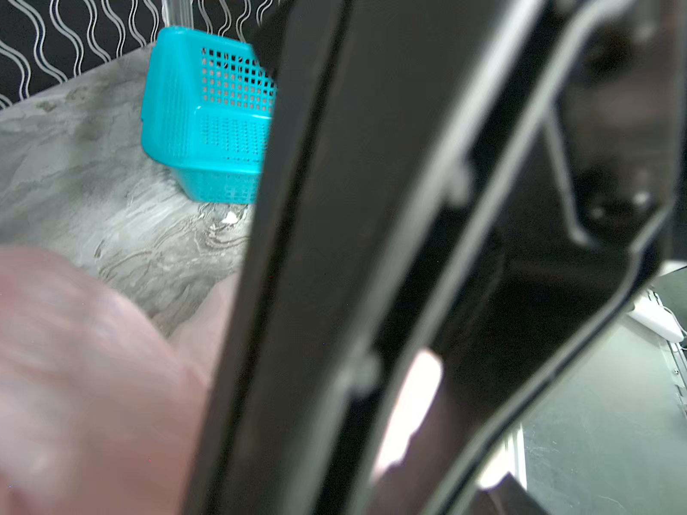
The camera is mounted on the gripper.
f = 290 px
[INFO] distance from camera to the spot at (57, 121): 41.1 cm
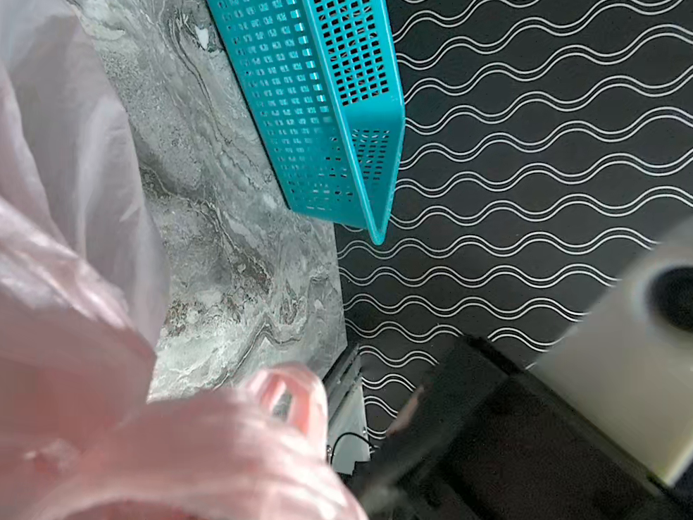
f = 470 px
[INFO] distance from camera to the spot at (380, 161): 64.2 cm
